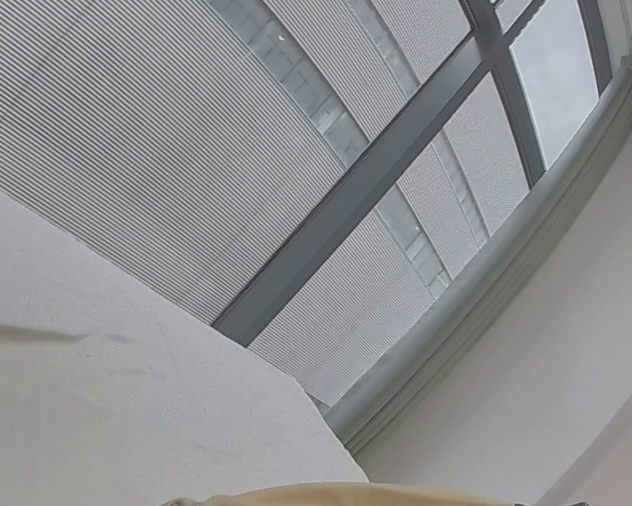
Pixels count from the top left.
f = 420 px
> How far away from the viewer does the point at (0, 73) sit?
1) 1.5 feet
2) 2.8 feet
2
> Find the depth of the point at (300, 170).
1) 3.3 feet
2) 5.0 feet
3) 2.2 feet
2
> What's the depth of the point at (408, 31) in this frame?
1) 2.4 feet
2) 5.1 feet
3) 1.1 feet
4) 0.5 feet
2
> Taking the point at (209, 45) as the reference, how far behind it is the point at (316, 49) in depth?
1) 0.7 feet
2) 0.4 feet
1
